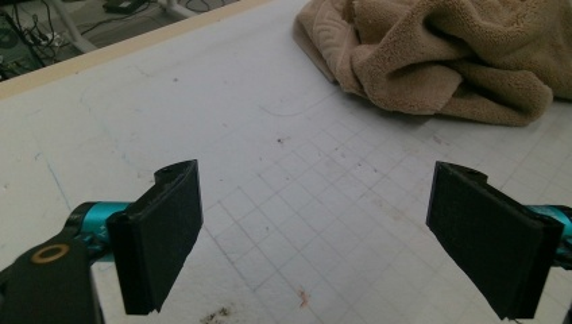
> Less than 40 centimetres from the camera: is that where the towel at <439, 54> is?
Yes
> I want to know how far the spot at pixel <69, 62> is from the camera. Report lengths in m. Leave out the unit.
0.365
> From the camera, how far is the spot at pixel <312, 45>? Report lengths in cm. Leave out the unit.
36.9
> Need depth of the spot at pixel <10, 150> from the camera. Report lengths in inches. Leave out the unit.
10.4
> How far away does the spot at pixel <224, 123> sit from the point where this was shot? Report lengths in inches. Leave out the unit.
11.3
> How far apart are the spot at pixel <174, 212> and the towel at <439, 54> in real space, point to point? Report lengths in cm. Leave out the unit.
27.1
